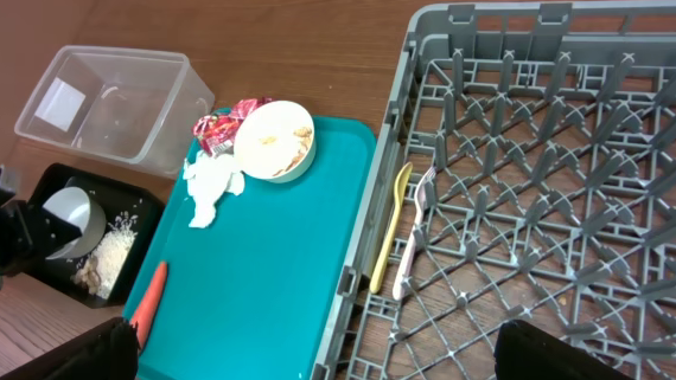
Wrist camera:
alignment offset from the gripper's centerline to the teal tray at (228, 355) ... Left by 4 inches, down by 12 inches.
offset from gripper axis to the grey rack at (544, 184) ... Right by 10 inches, down by 4 inches.
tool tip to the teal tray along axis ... 11 inches.
